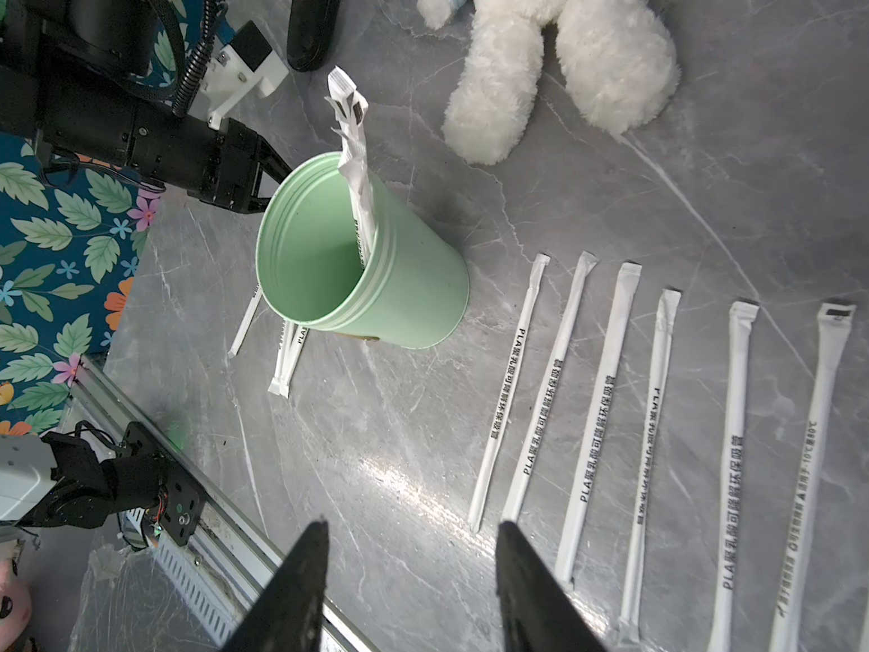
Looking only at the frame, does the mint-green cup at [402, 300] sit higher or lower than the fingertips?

higher

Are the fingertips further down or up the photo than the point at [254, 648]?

up

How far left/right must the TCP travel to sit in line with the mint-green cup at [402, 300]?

right 1 mm

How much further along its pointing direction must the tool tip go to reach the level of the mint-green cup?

approx. 177 mm

